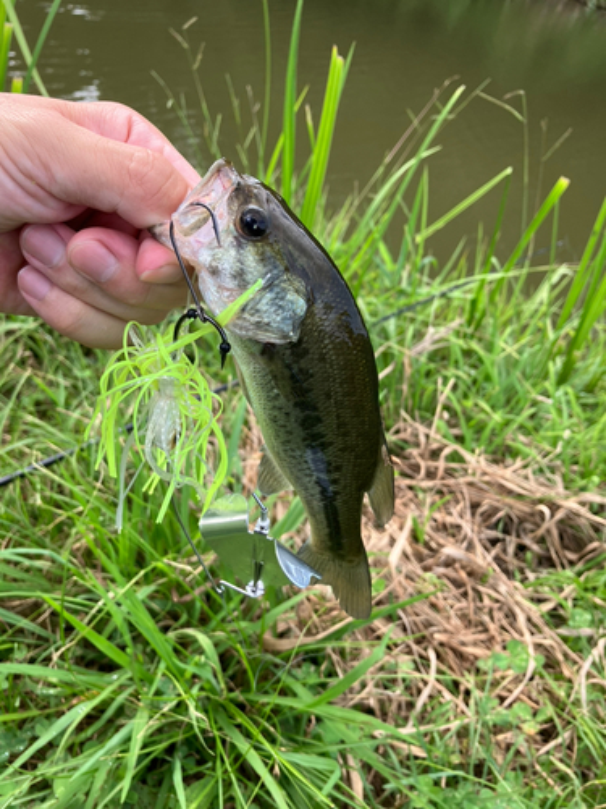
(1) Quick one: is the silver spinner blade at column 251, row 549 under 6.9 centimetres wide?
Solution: yep
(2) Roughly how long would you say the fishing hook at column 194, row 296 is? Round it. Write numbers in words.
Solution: six centimetres
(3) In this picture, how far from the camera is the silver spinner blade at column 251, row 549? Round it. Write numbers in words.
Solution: twenty-five centimetres
